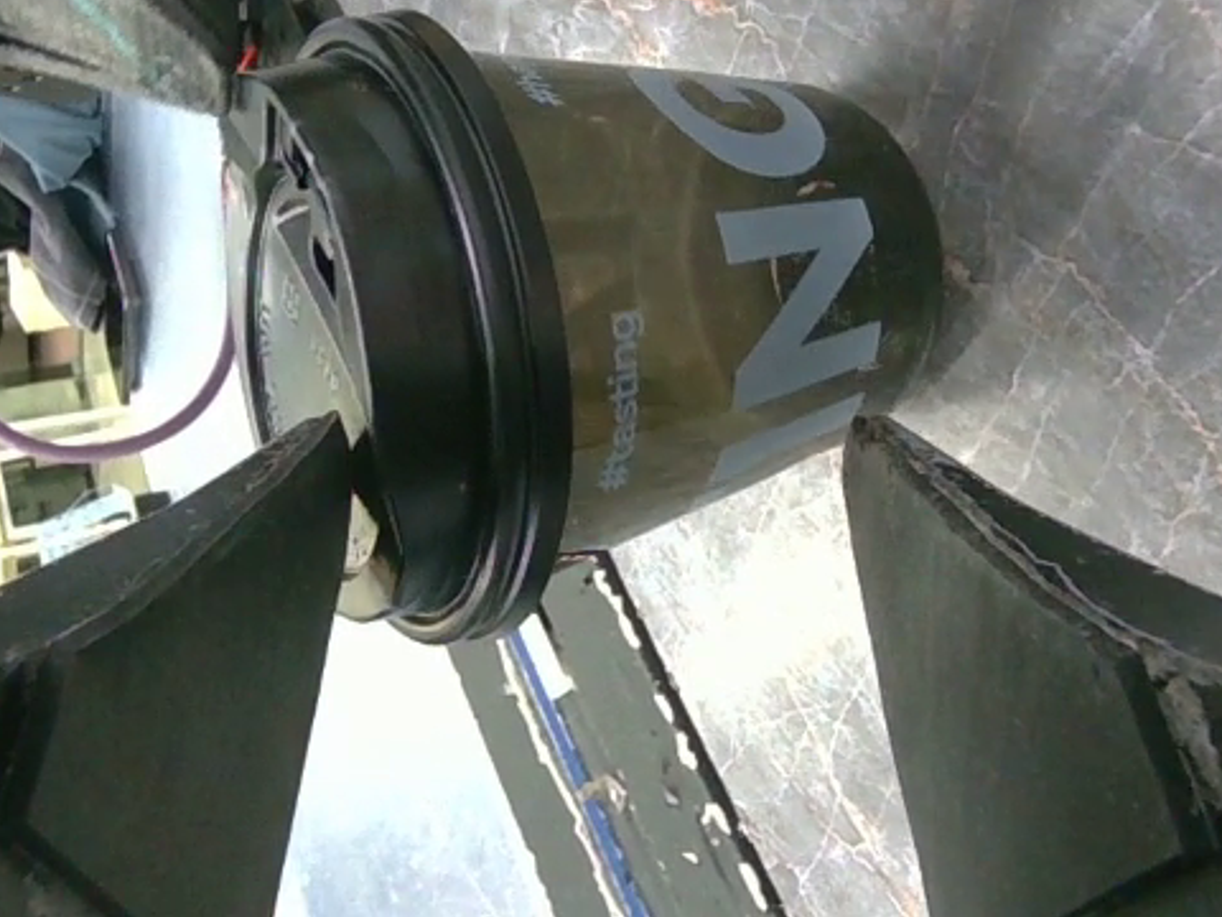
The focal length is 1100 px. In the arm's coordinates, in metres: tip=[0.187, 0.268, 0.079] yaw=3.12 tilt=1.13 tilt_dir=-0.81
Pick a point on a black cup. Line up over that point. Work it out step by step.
Black cup: at (594, 273)
Spot straight below the gripper: (914, 373)
Offset right in the picture ≈ 0.011 m, after correcting for the viewing angle (in raw pixels, the point is left of the landing spot)
Offset up in the picture ≈ 0.025 m
Picture right, in the arm's axes = (cos(yaw), sin(yaw)) = (cos(3.12), sin(3.12)) = (-1.000, 0.022)
Picture up, in the arm's axes = (-sin(yaw), cos(yaw)) = (-0.022, -1.000)
Move = offset right × picture right + offset up × picture up = 0.011 × (-1.000, 0.022) + 0.025 × (-0.022, -1.000) = (-0.012, -0.025) m
Goal = tip + move = (0.187, 0.268) + (-0.012, -0.025) = (0.175, 0.243) m
Distance to move = √((-0.012)² + (-0.025)²) = 0.028 m
Lined up before the move (within 0.02 m)? 0.028 ≥ 0.02, so no
